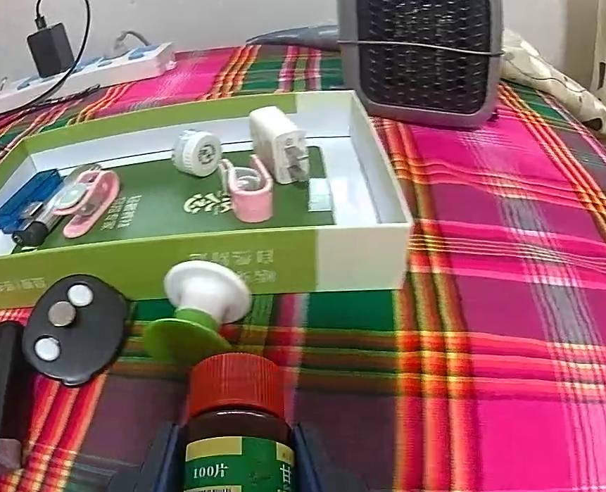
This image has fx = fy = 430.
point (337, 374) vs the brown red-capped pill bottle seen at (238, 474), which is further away Point (337, 374).
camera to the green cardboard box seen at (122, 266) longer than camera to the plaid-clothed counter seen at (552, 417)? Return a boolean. True
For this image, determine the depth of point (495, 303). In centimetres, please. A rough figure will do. About 18 centimetres.
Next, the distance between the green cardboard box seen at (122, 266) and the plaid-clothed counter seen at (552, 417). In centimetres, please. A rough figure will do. About 18 centimetres.
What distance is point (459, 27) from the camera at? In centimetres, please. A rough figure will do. About 26 centimetres.
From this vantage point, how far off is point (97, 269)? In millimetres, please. About 168 millimetres.
